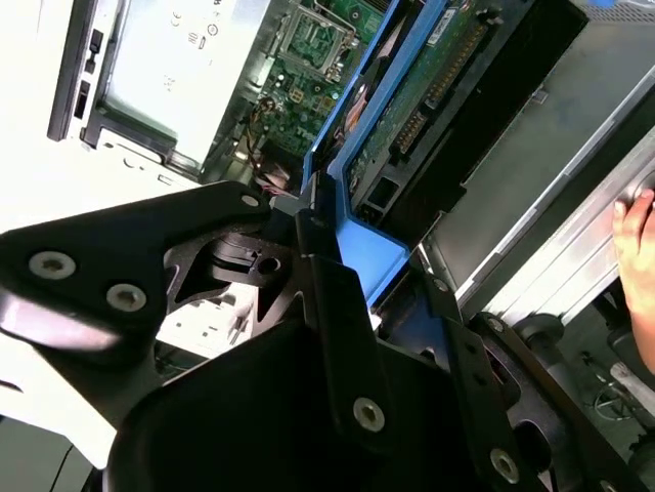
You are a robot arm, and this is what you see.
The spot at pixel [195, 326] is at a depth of 58 cm.
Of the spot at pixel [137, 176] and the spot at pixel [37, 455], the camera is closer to the spot at pixel [137, 176].
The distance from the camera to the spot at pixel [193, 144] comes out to 29 cm.
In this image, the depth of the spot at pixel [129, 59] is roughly 26 cm.
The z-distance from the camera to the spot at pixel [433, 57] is 13 cm.
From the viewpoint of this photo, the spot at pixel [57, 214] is 50 cm away.
